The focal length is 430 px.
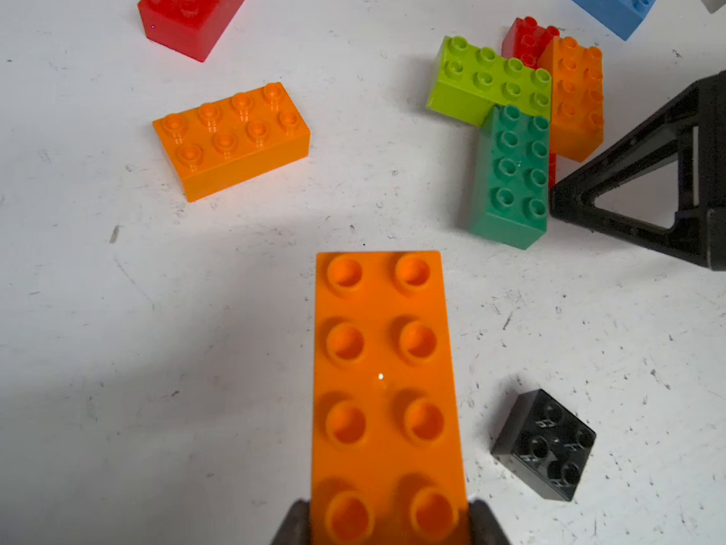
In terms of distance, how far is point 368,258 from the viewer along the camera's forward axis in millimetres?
107

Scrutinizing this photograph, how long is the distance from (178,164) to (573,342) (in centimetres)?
20.8

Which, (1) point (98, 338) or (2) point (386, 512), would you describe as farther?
(1) point (98, 338)

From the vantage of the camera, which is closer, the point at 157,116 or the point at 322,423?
the point at 322,423

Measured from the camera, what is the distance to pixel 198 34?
0.22 meters

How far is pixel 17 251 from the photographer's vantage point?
18.7 centimetres

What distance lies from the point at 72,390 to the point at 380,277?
0.461 ft

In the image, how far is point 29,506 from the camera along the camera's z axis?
158 millimetres

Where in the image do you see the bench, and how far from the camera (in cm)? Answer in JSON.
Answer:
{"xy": [39, 366], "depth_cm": 17.4}

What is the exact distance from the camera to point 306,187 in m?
0.22

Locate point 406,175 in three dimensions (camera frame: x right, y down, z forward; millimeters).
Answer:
(24, -50, 238)

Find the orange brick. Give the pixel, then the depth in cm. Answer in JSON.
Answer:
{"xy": [386, 405], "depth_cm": 9.2}

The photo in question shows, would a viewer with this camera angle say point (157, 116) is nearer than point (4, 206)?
No

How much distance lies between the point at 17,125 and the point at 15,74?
29mm

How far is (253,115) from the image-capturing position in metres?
0.21

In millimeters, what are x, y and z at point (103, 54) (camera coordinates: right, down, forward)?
(-132, -104, 229)

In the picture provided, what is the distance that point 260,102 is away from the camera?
8.39 inches

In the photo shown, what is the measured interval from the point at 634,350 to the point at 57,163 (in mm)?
298

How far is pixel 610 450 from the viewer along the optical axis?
0.20 m
